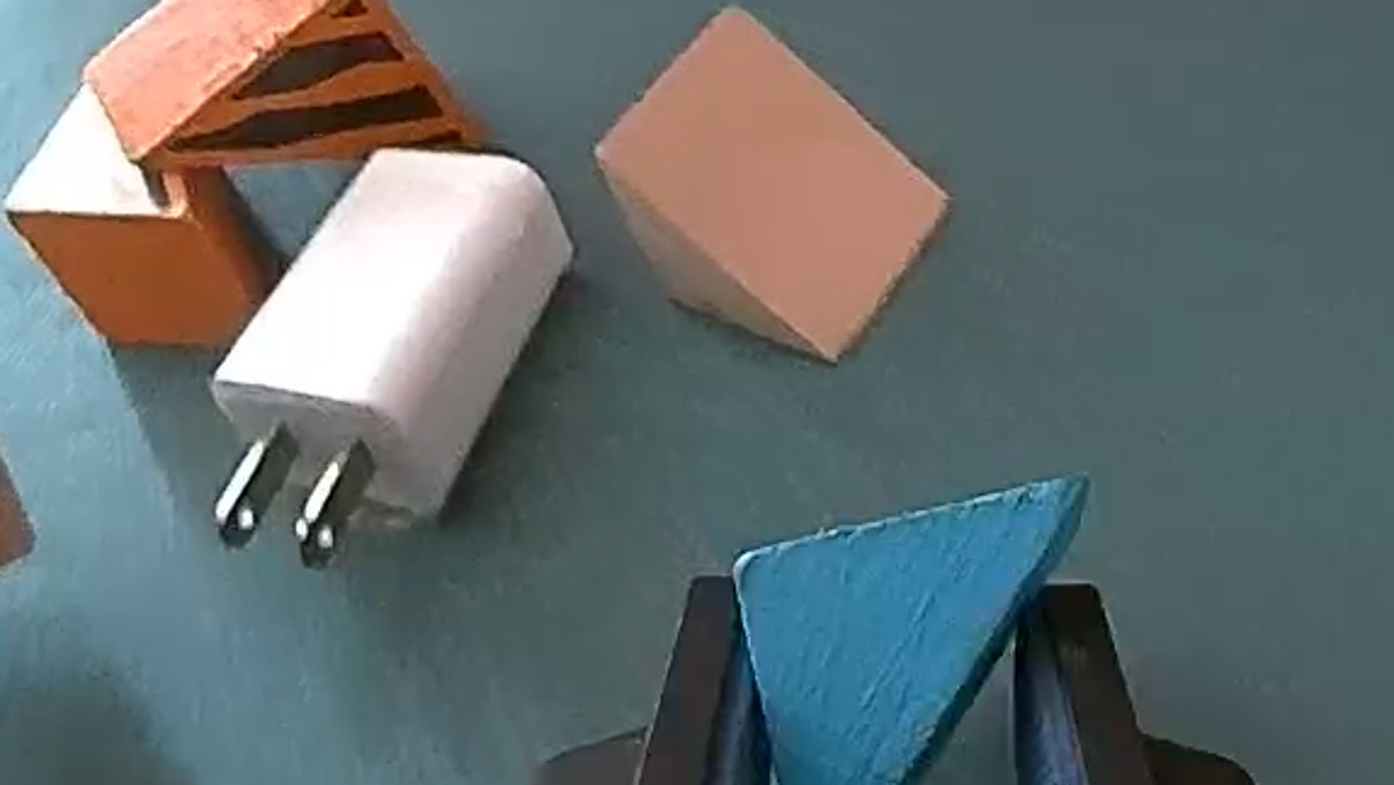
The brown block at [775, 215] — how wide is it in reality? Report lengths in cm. Just about 4.0 centimetres.
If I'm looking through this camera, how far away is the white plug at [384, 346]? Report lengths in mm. I'd estimate 169 millimetres.
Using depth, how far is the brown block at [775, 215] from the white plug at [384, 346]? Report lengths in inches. I get 2.0 inches.
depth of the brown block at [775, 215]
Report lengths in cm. Roughly 18.5 centimetres from the viewpoint.
